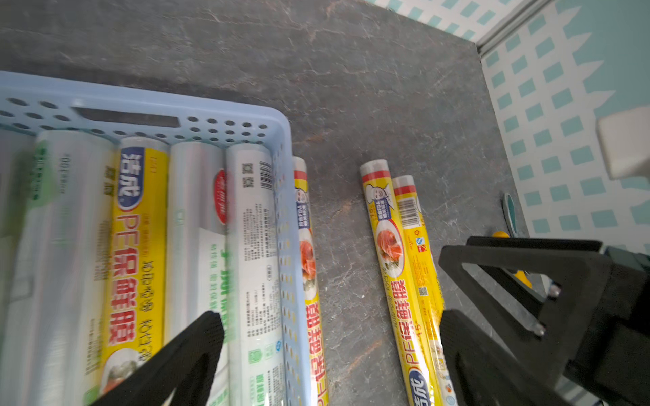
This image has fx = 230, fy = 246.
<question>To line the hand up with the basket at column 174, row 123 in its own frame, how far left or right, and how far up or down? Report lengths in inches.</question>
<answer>Move the gripper 5.3 inches to the left and 2.1 inches up.</answer>
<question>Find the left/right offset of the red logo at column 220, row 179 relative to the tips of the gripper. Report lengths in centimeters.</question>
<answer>10.4 centimeters to the left, approximately.</answer>
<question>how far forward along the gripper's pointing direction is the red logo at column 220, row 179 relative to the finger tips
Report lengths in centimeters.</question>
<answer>Around 14.1 centimeters forward.</answer>
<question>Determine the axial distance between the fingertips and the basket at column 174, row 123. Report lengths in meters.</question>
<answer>Estimated 0.143 meters.</answer>
